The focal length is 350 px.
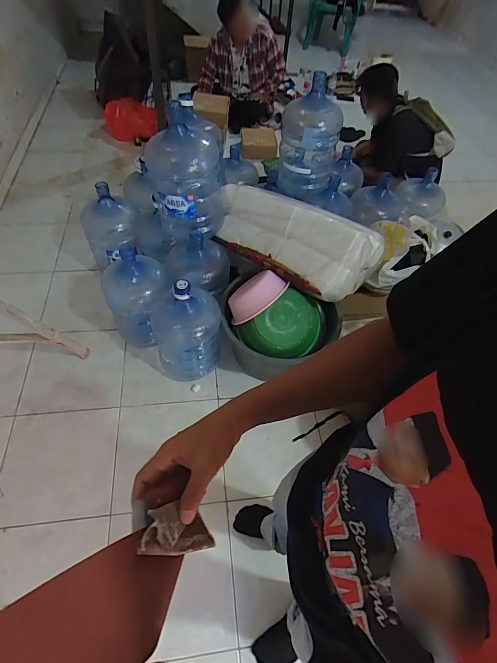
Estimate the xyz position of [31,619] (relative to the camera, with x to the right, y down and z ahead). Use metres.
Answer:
(-0.187, 0.247, 0.305)

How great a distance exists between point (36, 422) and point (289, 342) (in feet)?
3.450

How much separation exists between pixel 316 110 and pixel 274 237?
614 millimetres

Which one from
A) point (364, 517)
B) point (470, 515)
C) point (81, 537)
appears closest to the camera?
point (470, 515)

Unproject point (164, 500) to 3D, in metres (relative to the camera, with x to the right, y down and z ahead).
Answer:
(-0.093, 0.186, 0.391)

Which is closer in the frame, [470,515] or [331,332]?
[470,515]

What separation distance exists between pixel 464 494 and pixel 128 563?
30.9 cm

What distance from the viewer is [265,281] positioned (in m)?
1.319

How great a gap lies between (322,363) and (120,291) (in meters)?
1.185

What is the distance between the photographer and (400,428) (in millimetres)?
302

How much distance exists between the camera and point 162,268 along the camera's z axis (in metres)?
1.494

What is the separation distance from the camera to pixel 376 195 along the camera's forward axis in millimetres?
1838

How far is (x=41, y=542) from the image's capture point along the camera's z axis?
1187 millimetres

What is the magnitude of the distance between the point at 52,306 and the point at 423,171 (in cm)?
235.8

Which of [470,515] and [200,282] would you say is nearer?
[470,515]

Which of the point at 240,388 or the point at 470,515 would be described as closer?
the point at 470,515

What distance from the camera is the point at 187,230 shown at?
141.2 centimetres

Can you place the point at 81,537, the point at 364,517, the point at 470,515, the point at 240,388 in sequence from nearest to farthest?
the point at 470,515 → the point at 364,517 → the point at 81,537 → the point at 240,388

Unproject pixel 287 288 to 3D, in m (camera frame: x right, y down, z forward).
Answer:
(0.143, -0.160, 1.310)

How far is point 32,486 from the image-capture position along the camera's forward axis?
127.8cm

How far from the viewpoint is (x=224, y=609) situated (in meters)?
1.140

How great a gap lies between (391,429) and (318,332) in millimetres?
1063

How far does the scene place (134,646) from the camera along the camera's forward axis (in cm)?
31.5
